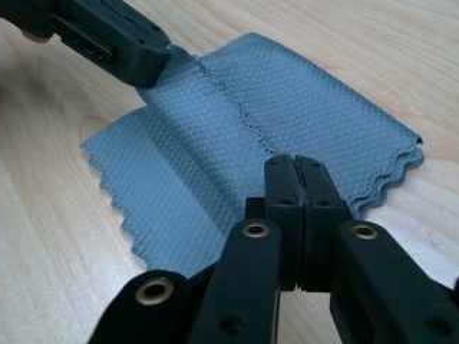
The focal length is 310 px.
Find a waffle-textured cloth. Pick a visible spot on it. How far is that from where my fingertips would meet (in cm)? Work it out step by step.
Where the fingertips would meet: at (290, 190), depth ~ 11.2 cm
Waffle-textured cloth: at (247, 105), depth ~ 14.1 cm
Forward = object depth - fingertip depth = 14.1 - 11.2 = 2.9 cm
Right of the fingertips ~ -1.7 cm
Down from the fingertips ~ -3.7 cm
Distance = sqrt(forward**2 + right**2 + down**2) = sqrt(2.9**2 + (-1.7)**2 + (-3.7)**2) = 5.0 cm
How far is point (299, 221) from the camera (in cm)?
7.5
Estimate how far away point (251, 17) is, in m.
0.217
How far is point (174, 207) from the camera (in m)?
0.131
